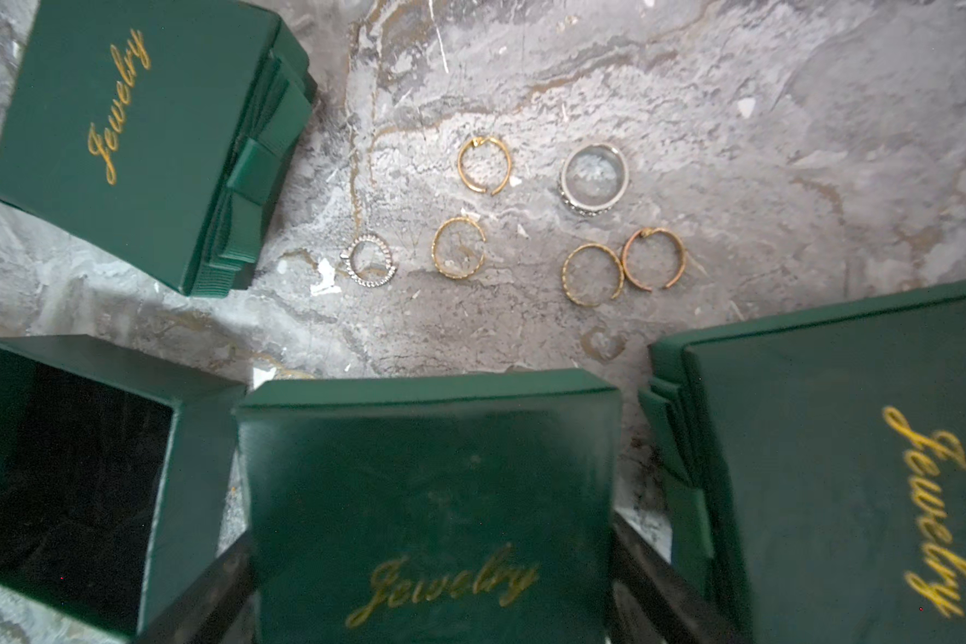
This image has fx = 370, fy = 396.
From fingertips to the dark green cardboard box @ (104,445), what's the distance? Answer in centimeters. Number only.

15.3

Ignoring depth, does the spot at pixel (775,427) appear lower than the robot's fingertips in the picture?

no

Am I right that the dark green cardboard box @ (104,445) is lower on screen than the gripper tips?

no

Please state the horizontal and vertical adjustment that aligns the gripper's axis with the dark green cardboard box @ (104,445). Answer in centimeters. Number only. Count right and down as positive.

(-14.2, 2.3)

